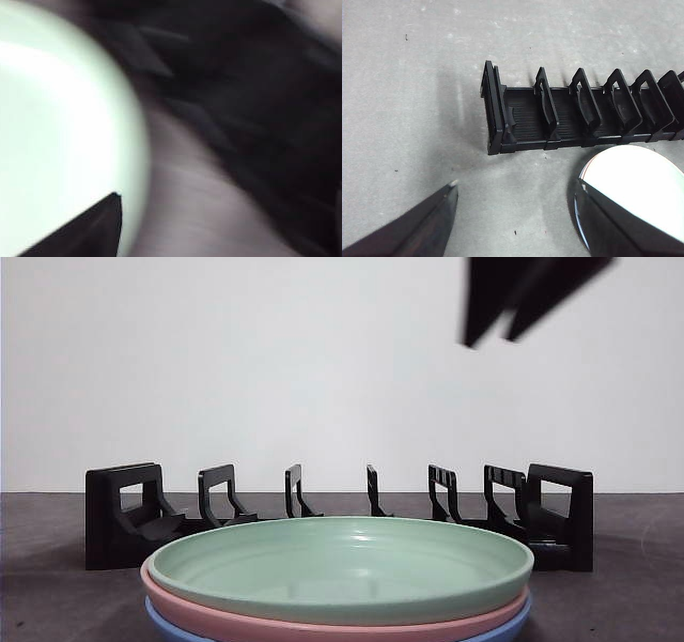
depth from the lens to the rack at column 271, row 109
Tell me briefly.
29.2cm from the camera.

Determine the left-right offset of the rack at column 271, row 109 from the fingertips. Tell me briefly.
About 2.7cm right.

